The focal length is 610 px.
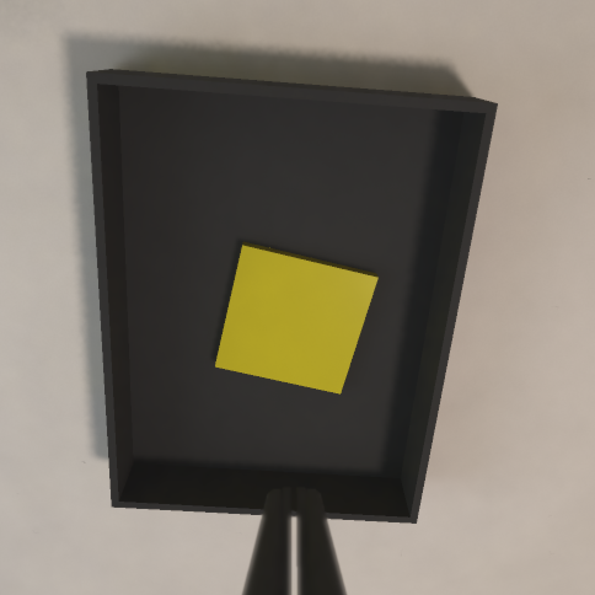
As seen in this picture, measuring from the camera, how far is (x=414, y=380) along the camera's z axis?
320 mm

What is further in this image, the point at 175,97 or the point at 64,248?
the point at 64,248

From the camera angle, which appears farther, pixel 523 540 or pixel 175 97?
pixel 523 540

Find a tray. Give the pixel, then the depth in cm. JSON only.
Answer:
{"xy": [290, 199], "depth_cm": 28.3}

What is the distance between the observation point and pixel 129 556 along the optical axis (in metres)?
0.37

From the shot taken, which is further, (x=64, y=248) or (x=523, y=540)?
(x=523, y=540)

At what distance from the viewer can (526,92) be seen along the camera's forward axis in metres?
0.27

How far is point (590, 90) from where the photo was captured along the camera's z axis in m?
0.27

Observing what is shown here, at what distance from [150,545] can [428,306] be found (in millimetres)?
220

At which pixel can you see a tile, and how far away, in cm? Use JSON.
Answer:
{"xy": [294, 317], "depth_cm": 29.9}

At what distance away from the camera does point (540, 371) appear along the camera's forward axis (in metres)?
0.32

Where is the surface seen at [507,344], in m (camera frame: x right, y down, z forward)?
(0.109, 0.025, 0.316)

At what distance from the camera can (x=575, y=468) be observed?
0.35 m

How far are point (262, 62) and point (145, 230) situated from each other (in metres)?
0.09

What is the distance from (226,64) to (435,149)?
99mm

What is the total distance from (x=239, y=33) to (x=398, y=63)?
6.9 centimetres

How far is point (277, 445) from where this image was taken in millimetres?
335

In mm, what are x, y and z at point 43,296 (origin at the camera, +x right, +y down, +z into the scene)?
(-127, 0, 304)

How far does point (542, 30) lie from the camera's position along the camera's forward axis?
26.0 centimetres
